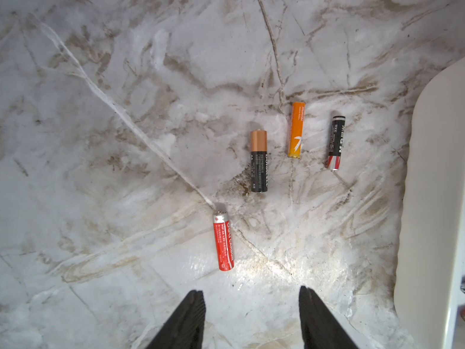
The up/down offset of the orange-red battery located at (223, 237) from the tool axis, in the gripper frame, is 1.1 inches down.
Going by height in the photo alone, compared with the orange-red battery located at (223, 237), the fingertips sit lower.
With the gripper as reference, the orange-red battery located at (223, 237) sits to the left.
